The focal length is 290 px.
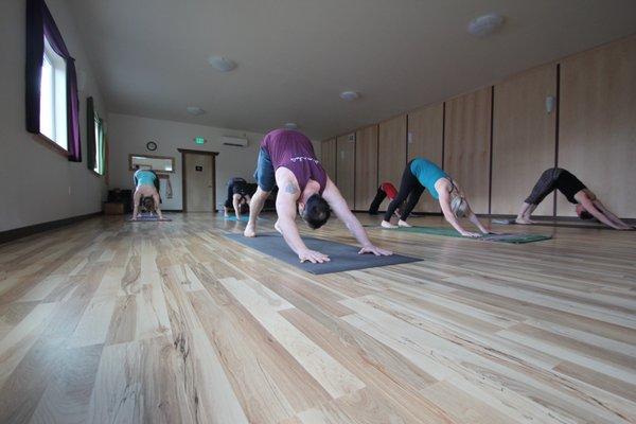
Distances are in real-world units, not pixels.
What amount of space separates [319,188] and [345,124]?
7.28m

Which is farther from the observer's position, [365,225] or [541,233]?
[365,225]

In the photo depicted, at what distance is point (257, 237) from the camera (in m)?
2.44

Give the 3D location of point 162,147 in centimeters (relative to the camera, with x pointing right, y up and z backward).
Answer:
(-435, 180, -823)

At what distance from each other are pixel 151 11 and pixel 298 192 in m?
3.63

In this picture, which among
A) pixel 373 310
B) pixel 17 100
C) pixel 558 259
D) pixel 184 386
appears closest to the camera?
pixel 184 386

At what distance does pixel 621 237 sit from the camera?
2.50 metres

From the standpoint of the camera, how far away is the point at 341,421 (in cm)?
40

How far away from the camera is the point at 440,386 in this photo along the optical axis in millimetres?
485

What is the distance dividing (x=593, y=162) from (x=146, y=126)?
9.68 metres

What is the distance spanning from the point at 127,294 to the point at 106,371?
1.67ft

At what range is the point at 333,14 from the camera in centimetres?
368

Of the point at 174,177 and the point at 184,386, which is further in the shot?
the point at 174,177

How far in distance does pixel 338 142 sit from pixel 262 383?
386 inches

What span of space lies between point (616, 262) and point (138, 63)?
6.37 metres

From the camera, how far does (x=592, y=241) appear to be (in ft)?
7.55

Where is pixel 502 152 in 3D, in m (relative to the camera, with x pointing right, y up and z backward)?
(3.47, 1.12, -5.52)

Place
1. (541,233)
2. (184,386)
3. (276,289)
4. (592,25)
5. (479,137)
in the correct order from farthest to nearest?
(479,137) → (592,25) → (541,233) → (276,289) → (184,386)

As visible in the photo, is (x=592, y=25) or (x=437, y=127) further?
(x=437, y=127)

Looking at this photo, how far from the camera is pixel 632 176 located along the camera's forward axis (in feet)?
13.4

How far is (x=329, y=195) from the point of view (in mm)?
1809

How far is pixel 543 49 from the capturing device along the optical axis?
442cm

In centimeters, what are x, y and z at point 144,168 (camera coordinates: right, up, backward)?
(-473, 120, -802)
